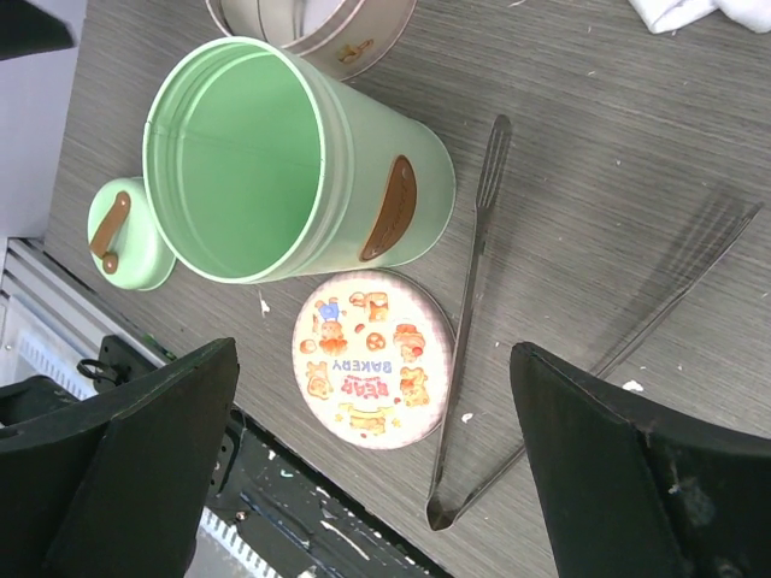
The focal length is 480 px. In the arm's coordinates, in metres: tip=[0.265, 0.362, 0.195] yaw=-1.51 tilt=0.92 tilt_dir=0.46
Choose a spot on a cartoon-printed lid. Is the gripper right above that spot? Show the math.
Cartoon-printed lid: at (374, 337)
Going straight down, the gripper lands at: (503, 308)
Offset right in the picture ~ -0.089 m
Offset up in the picture ~ -0.024 m
Picture right, in the arm's axes = (cos(yaw), sin(yaw)) = (cos(-1.51), sin(-1.51)) = (0.061, -0.998)
Picture up, in the arm's axes = (-sin(yaw), cos(yaw)) = (0.998, 0.061)
Move = offset right * picture right + offset up * picture up = -0.089 * (0.061, -0.998) + (-0.024) * (0.998, 0.061) = (-0.029, 0.087) m
New position = tip + move = (0.265, 0.362) + (-0.029, 0.087) = (0.236, 0.449) m
Length of the move = sqrt((-0.029)**2 + 0.087**2) = 0.092 m
Lined up (within 0.02 m)? 0.092 >= 0.02, so no
